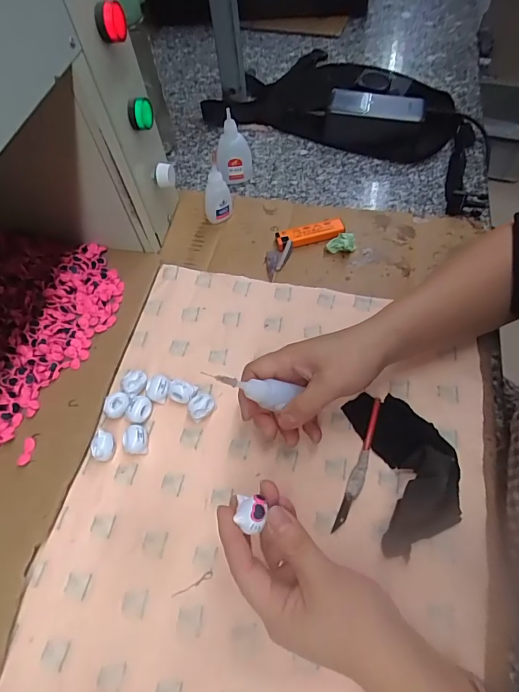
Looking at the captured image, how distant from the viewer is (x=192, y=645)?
0.31 m

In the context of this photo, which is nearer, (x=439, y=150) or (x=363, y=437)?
(x=363, y=437)

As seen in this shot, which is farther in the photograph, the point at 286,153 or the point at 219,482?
the point at 286,153

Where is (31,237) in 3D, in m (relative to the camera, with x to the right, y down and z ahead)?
(-0.255, -0.122, 0.481)

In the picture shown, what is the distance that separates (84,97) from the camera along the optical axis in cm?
34.7

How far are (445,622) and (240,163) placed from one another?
51.4 centimetres

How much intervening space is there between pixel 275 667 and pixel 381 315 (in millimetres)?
269

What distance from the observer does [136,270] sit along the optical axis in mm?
479

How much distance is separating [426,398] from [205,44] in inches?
26.78

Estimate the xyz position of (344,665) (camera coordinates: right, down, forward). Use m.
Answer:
(0.050, 0.186, 0.249)

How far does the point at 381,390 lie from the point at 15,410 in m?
0.34

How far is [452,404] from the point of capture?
1.274ft

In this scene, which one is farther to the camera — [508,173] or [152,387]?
[508,173]

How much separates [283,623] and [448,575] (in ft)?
0.48

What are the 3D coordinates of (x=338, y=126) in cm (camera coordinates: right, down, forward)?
(10.2, -28.3, 55.3)

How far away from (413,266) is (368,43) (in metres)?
0.46

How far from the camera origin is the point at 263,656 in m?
0.30

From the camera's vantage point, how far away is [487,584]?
316 millimetres

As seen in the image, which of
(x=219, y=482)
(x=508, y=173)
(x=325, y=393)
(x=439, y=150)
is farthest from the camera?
(x=508, y=173)

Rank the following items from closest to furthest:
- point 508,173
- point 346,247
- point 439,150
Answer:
1. point 346,247
2. point 439,150
3. point 508,173

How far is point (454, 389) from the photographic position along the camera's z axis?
0.40m

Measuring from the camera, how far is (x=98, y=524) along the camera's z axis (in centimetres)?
35.6

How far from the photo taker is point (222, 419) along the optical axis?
1.303ft
